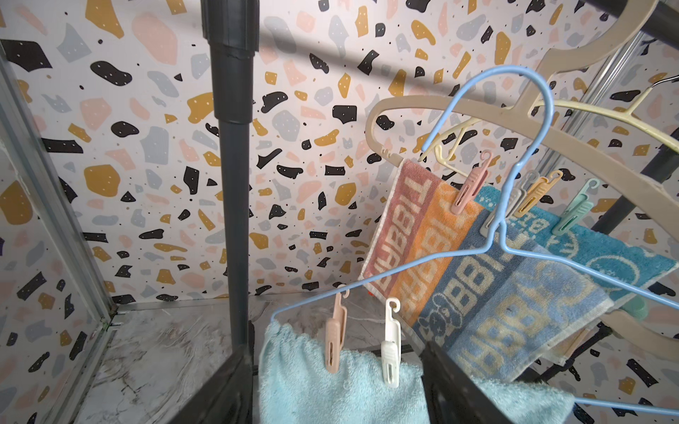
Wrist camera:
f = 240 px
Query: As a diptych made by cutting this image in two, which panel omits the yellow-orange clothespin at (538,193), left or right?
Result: left
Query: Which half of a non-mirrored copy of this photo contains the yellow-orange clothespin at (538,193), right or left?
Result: right
